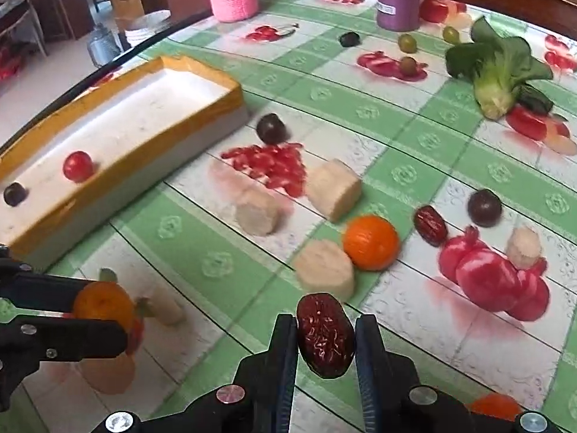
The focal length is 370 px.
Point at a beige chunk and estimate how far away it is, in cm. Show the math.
Pixel: (323, 266)
Edge pixels: (294, 259), (354, 275)
Apparent size = √((354 − 294)² + (275 − 259)²) = 62 px
True size ≈ 3.6 cm
Distance = focal length × true size ÷ apparent size = 370 × 3.6 ÷ 62 = 21.5 cm
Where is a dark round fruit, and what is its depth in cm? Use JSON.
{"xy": [484, 208], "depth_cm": 24.4}
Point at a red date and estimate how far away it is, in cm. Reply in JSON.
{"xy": [326, 334], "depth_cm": 11.4}
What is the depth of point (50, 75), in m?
2.26
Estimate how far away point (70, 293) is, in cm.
15.1
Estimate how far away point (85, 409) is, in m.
0.18
